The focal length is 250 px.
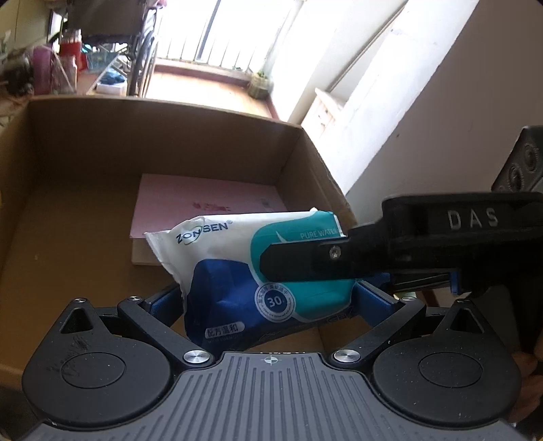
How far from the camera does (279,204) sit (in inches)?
14.14

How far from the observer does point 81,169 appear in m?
0.268

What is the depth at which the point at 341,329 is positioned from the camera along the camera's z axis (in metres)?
0.233

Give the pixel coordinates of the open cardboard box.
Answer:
(102, 142)

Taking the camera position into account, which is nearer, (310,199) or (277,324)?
(277,324)

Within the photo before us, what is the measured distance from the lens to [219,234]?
125mm

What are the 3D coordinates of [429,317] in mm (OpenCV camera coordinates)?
(63, 37, 85)

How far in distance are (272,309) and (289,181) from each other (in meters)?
0.255

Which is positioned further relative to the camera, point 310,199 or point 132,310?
point 310,199

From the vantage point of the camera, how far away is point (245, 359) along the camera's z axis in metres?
0.064

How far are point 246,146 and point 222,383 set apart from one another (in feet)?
1.042

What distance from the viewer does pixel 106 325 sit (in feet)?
0.267

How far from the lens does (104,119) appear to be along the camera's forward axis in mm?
247

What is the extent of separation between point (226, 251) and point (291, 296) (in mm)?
38

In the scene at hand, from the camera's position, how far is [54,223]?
210 millimetres

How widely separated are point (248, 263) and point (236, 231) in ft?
0.057

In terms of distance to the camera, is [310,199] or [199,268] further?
[310,199]

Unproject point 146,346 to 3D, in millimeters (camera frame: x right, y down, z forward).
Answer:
(-38, 36, 63)
